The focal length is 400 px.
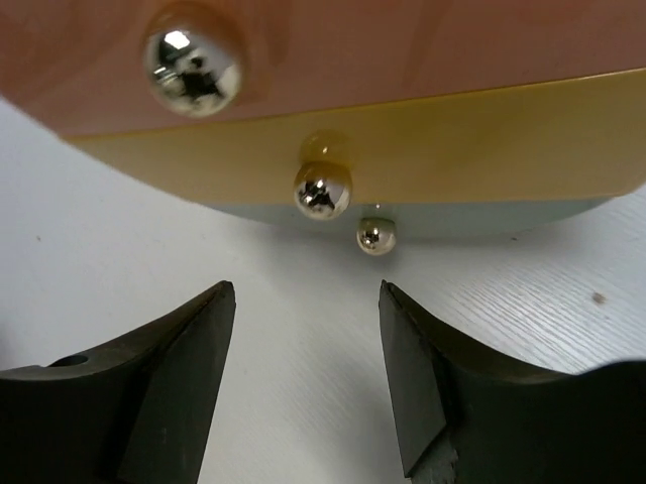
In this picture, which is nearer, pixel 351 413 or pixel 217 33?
pixel 217 33

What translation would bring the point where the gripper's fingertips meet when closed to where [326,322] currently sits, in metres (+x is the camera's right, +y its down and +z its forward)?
(0.009, 0.037, 0.135)

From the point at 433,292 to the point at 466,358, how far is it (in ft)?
0.606

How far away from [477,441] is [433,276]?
0.675ft

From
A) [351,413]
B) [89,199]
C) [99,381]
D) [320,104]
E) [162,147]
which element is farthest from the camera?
[89,199]

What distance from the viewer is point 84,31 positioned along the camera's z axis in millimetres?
100

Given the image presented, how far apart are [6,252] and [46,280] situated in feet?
0.303

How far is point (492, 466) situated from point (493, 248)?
0.209 m

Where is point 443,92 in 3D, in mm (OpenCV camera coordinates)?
(31, -40, 102)

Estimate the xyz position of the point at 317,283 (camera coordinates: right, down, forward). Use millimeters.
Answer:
(-4, 26, 294)

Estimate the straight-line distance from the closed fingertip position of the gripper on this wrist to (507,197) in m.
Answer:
0.089

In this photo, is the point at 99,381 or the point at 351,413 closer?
the point at 99,381

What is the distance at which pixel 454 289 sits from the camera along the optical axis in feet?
0.833

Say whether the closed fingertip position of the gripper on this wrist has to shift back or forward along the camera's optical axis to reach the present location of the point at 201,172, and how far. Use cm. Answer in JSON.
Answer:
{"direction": "forward", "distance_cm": 2.6}

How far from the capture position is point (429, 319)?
108mm

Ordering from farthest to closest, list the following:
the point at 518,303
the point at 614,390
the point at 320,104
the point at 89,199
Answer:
the point at 89,199
the point at 518,303
the point at 320,104
the point at 614,390

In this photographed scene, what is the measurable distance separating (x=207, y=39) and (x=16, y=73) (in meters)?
0.081

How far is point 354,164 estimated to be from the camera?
14.6 cm

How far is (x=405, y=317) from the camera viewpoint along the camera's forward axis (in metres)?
0.108

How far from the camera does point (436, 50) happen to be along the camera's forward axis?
89 mm

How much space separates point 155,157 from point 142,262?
0.759 ft

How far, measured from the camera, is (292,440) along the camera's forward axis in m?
0.275

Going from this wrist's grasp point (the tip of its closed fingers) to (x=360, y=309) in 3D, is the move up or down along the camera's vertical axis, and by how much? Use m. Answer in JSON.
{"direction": "down", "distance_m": 0.026}

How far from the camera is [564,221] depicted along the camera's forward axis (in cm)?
23.7

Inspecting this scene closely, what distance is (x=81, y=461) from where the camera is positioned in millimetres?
60

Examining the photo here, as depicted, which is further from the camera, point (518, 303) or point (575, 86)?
point (518, 303)

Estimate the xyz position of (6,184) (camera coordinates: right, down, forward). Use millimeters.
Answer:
(-401, -81, 495)
